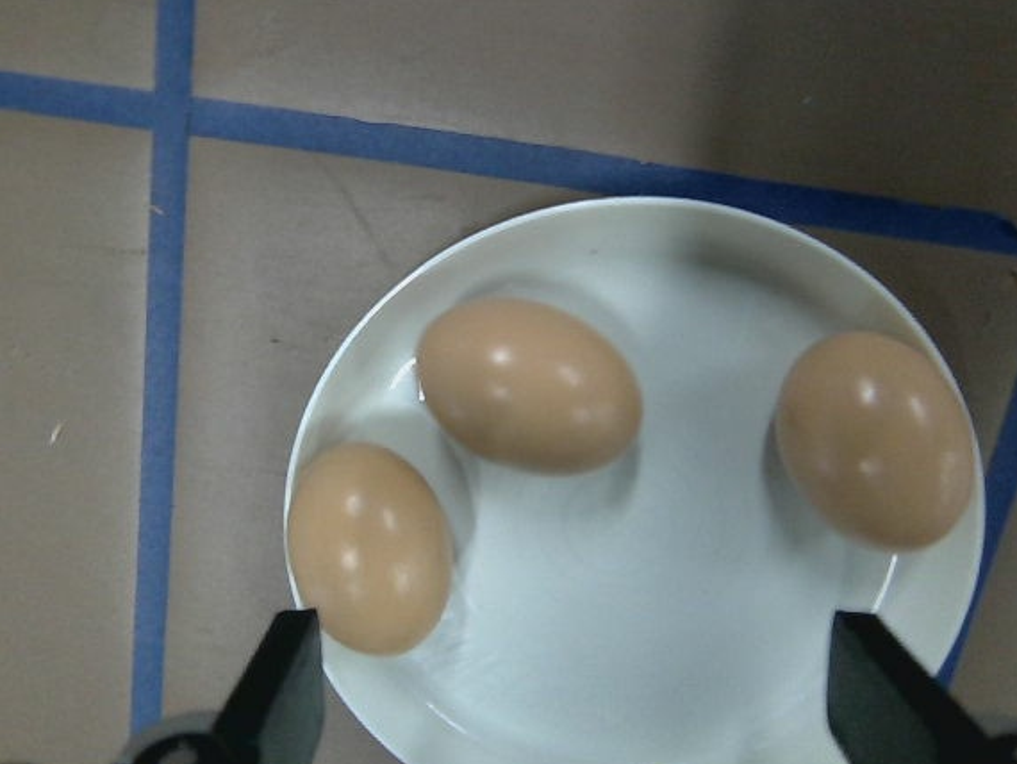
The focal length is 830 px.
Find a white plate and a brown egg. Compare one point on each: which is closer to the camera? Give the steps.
White plate: pixel (632, 634), depth ≈ 24.0 cm
Brown egg: pixel (370, 539), depth ≈ 20.2 cm
Compare the depths: 20.2 < 24.0
Closer: brown egg
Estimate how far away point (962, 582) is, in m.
0.215
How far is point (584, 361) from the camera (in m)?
0.197
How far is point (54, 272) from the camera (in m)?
0.228
